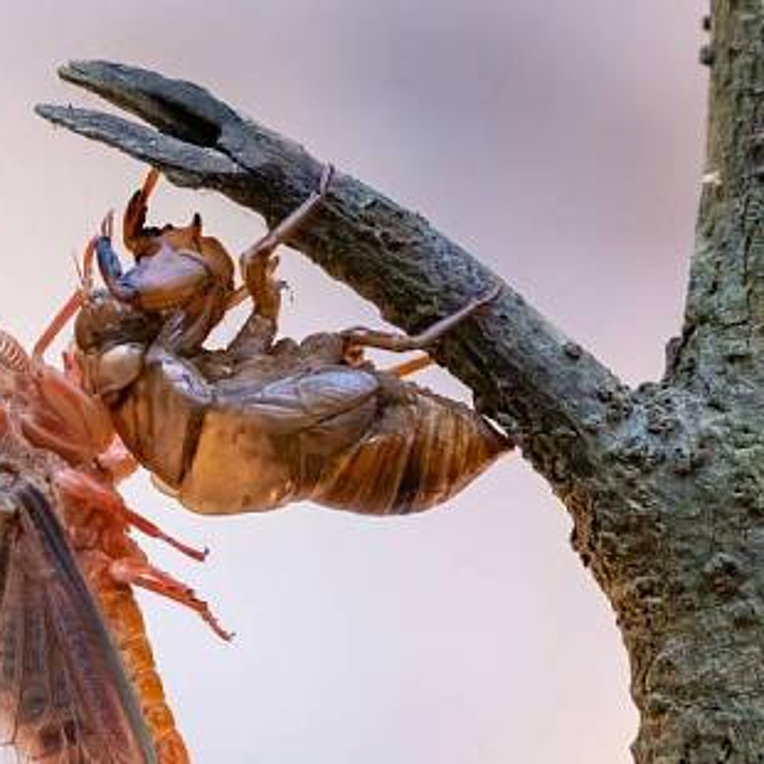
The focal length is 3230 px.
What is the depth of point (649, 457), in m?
0.199
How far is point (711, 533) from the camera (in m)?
0.198
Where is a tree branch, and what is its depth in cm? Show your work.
Pixel: (365, 260)
Opposite edges: (70, 62), (602, 422)
Size in pixels = sqrt((602 - 70)**2 + (422 - 62)**2) = 642 px
Physical size ~ 4.0 cm
Distance from the camera = focal length * physical size / size in pixels = 3230 * 4.0 / 642 = 20.1 cm
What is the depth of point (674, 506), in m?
0.198
